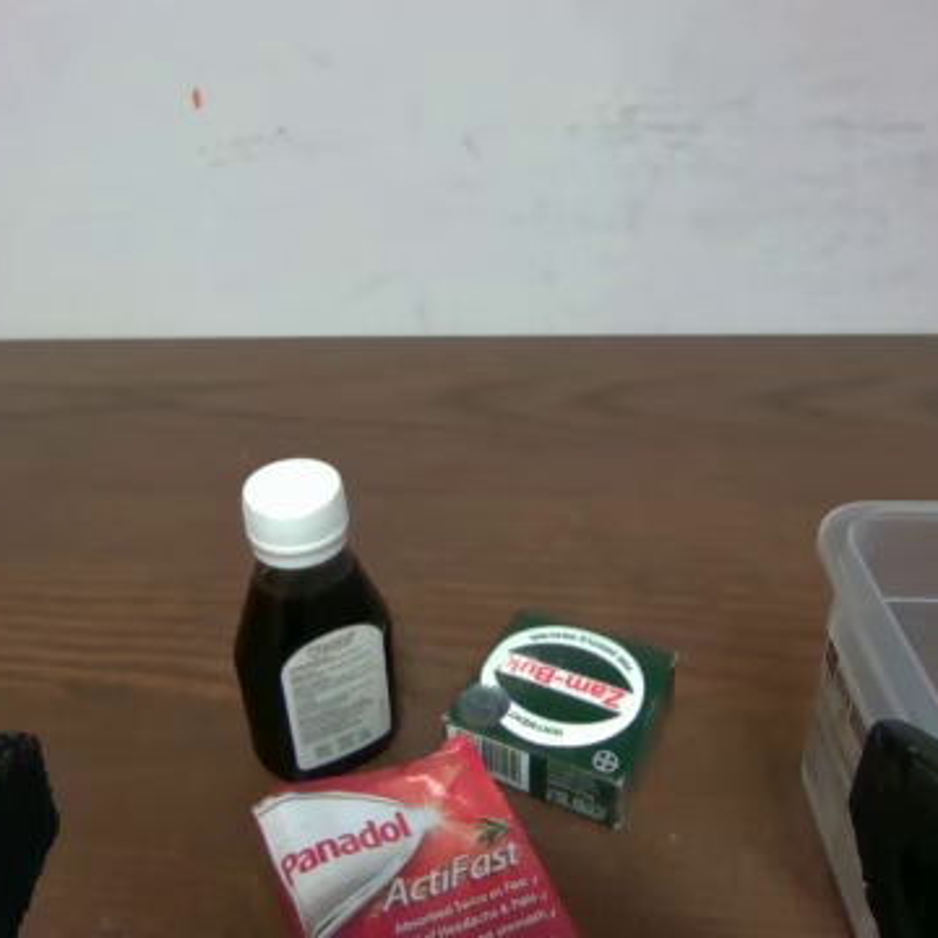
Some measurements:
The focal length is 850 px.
<question>In a Cartesian frame with y pointing up over the image, would subtracting the y of the packet at pixel (405, 858) from the y of the bottle at pixel (311, 642) give a positive or negative number?</question>
<answer>positive</answer>
<question>Which way should I slide the crop box to centre the bottle at pixel (311, 642), right or left?</question>
<answer>left</answer>
<question>Does a band rising from the image's bottom edge touch the white cap at pixel (295, 506) before it touches the packet at pixel (405, 858)?</question>
<answer>no</answer>
<question>Suppose the planner mirrors the frame horizontally. Which side, right or left, holds the bottle at pixel (311, 642)?</question>
<answer>right</answer>
